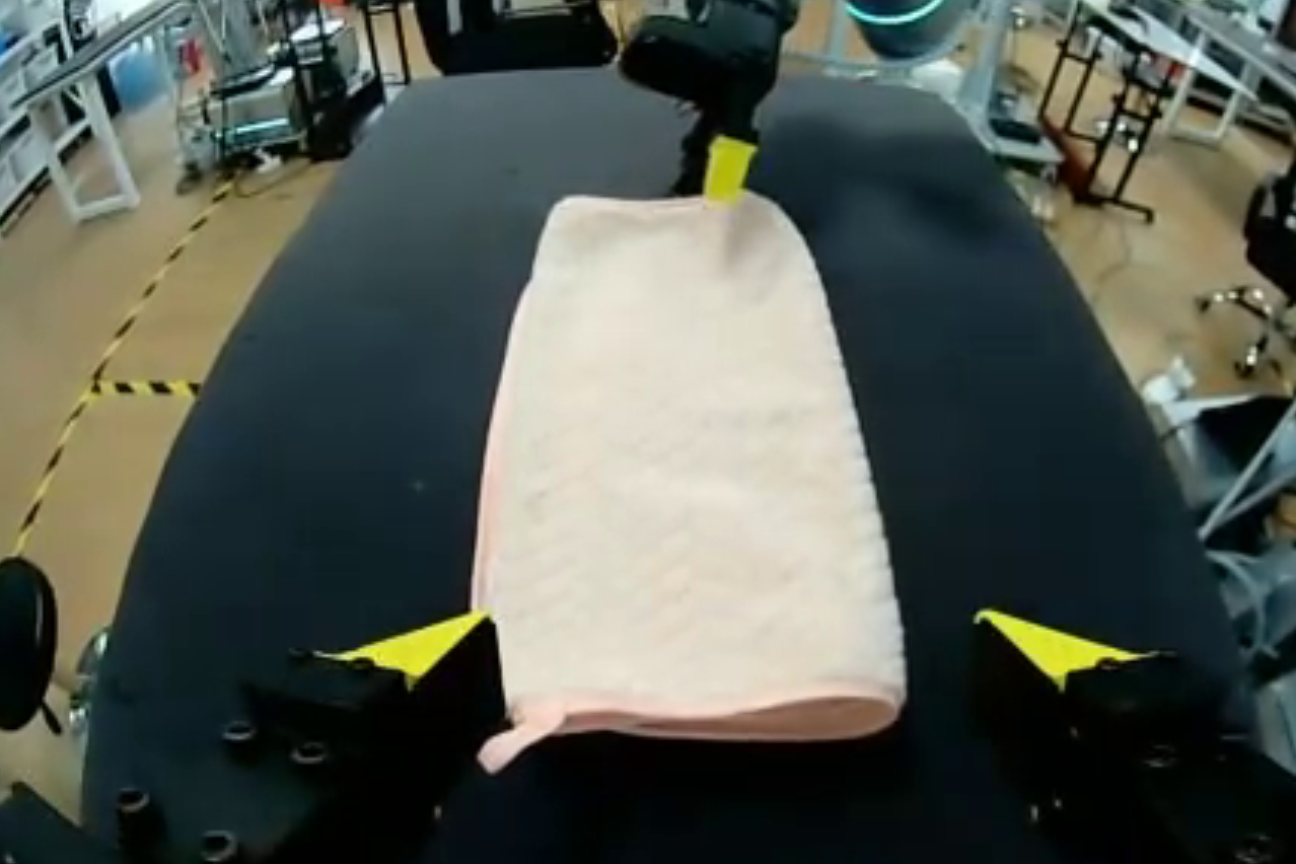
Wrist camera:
Question: how wide is the towel at 682,463, more than 40 cm? (yes/no)
Answer: no

Question: How far away does the towel at 682,463 sit from the point where this was shot in cm?
Answer: 30.0 cm

